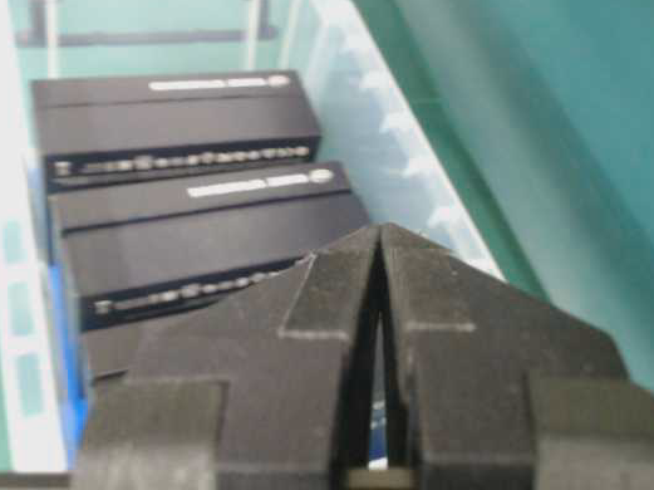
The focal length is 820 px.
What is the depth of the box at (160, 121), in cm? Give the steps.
Real span: about 14.3 cm
Endpoints: (38, 137), (307, 104)
Span in pixels = sqrt((307 - 38)^2 + (137 - 104)^2) = 271 px
Distance from the camera = focal length * real span / span in pixels = 820 * 14.3 / 271 = 43.3 cm
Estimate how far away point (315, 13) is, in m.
0.472
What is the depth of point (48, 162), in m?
0.387
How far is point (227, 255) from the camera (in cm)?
37.8
